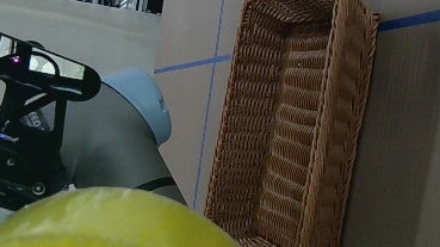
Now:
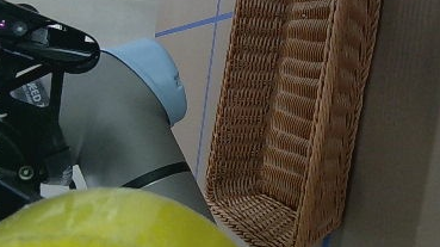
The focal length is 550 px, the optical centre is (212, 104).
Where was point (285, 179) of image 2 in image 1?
[281, 223]
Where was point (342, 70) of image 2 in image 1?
[336, 121]
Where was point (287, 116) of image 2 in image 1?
[283, 160]
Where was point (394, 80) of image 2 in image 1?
[385, 132]
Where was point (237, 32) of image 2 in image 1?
[235, 78]
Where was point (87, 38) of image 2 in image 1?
moved
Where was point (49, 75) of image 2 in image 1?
moved
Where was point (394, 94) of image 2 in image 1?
[385, 146]
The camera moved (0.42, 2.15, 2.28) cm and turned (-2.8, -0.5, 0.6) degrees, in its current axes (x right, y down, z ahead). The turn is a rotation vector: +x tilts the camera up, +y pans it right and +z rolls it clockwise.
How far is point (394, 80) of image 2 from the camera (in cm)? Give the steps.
In image 1: (385, 132)
Lens distortion: small
With the camera's turn undone = (385, 132) rotated by (2.8, 0.5, -0.6) degrees = (390, 103)
Disparity in y = 103 - 80 = 23 px
Pixels from centre = 103 - 104 = -1 px
Depth = (focal length * move down - pixels from centre * move ahead) / disparity = (550 * 2.15 - (-1) * 2.28) / 23 = (1182.5 - (-2.28)) / 23 = 1184.78 / 23 = 51.5 cm
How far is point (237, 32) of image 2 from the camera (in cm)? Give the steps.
In image 1: (235, 78)
Lens distortion: small
With the camera's turn undone = (235, 78) rotated by (2.8, 0.5, -0.6) degrees = (239, 51)
Disparity in y = 51 - 32 = 19 px
Pixels from centre = 51 - 104 = -53 px
Depth = (focal length * move down - pixels from centre * move ahead) / disparity = (550 * 2.15 - (-53) * 2.28) / 19 = (1182.5 - (-120.84)) / 19 = 1303.34 / 19 = 68.6 cm
